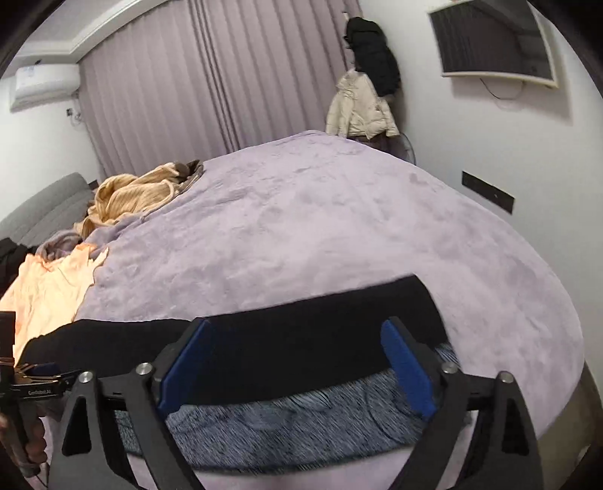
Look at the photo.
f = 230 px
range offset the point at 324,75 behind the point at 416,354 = 4.6 feet
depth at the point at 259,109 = 5.2 feet
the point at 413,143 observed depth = 4.7 feet
